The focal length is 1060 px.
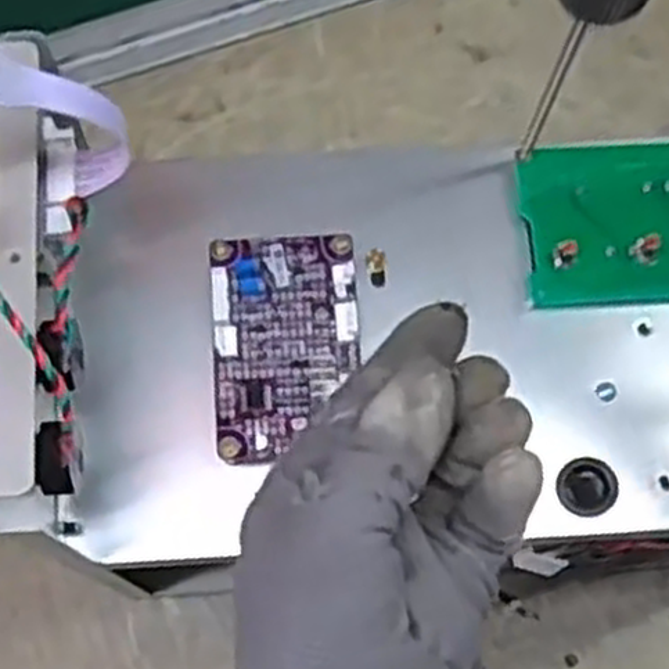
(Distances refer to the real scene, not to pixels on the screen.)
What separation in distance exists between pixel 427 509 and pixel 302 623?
73mm

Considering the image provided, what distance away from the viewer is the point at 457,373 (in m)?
0.312

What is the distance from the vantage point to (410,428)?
0.298 m

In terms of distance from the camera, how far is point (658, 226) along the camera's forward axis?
0.467m

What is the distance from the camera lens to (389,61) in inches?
27.30

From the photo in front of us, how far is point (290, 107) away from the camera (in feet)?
2.268

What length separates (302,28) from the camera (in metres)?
0.704

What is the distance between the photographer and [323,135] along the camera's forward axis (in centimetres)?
68.8

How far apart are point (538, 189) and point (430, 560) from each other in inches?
8.57

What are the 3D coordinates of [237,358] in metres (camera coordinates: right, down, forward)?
(-0.039, 0.010, 0.431)

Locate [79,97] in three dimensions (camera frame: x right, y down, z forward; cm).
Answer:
(-7.9, -7.2, 33.6)

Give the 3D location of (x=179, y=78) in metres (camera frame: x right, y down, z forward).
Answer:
(-0.099, -0.162, 0.696)

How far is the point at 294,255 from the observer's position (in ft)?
1.470

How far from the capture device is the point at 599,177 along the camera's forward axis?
0.475 meters
